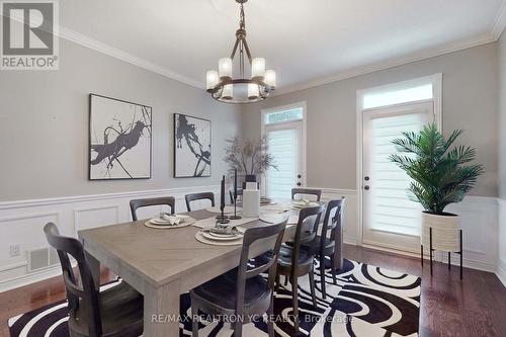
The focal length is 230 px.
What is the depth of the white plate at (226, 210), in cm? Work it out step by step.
Edges: (205, 209), (242, 210)
True size: about 36.0 cm
Size in pixels = sqrt((242 - 205)^2 + (210 - 209)^2) = 37 px
Depth = focal length * true size / size in pixels = 230 * 36.0 / 37 = 223.8 cm
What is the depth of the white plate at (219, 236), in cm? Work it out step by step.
Edges: (201, 234), (242, 237)
True size: about 24.9 cm
Size in pixels = sqrt((242 - 201)^2 + (237 - 234)^2) = 41 px
Depth = focal length * true size / size in pixels = 230 * 24.9 / 41 = 139.7 cm
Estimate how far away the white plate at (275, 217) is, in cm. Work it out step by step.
Edges: (259, 218), (288, 217)
True size: about 24.8 cm
Size in pixels = sqrt((288 - 259)^2 + (218 - 217)^2) = 29 px
Depth = focal length * true size / size in pixels = 230 * 24.8 / 29 = 196.7 cm
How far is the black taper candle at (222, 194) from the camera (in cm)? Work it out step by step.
Edges: (222, 175), (222, 213)
True size: about 27.9 cm
Size in pixels = 213 - 175 = 38 px
Depth = focal length * true size / size in pixels = 230 * 27.9 / 38 = 168.9 cm
